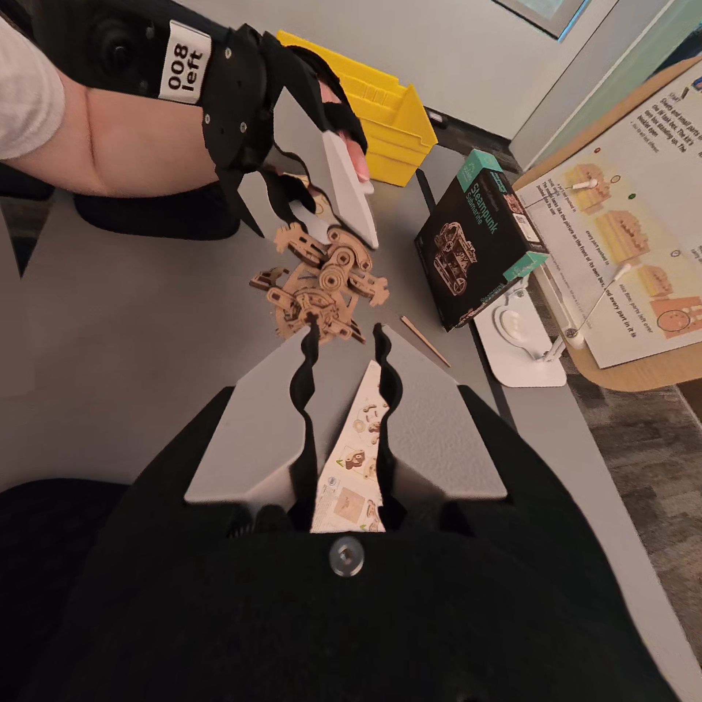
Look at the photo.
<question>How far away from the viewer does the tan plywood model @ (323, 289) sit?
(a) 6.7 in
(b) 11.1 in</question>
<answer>(a)</answer>
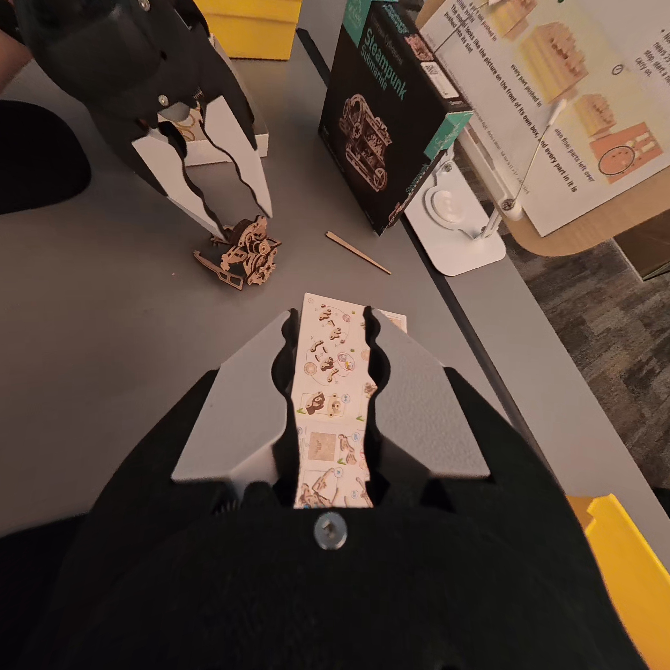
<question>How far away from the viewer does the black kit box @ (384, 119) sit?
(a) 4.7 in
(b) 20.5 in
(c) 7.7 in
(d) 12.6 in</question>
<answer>(d)</answer>
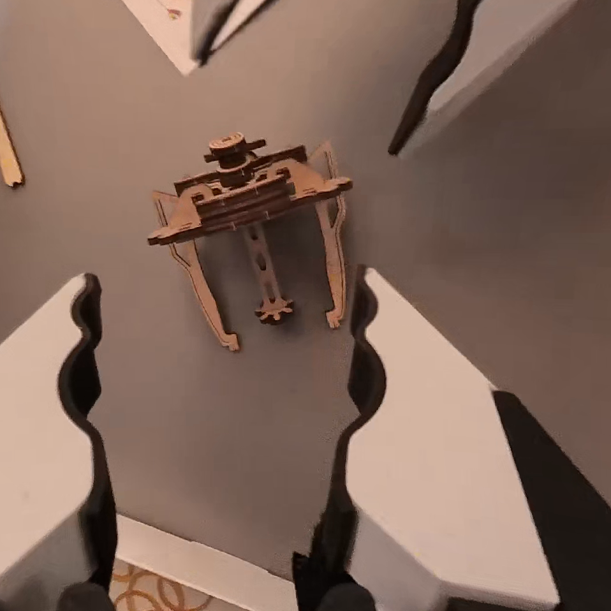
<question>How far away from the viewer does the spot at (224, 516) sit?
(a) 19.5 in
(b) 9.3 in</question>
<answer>(b)</answer>
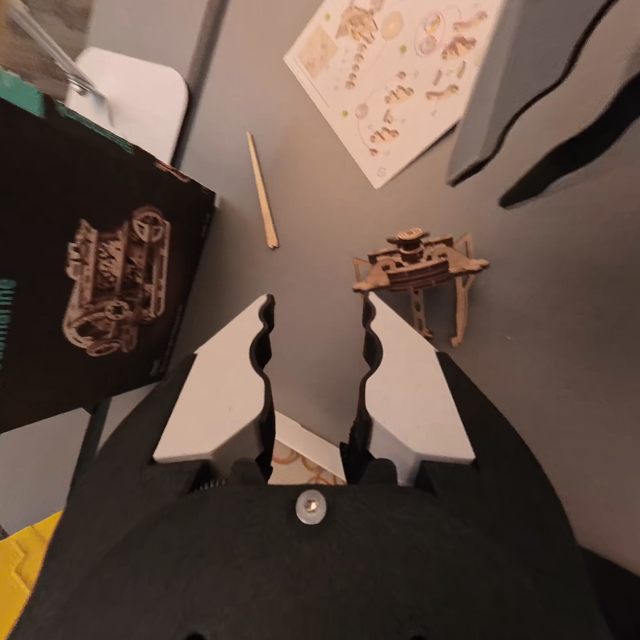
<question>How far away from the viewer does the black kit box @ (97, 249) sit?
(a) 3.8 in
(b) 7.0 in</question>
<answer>(b)</answer>
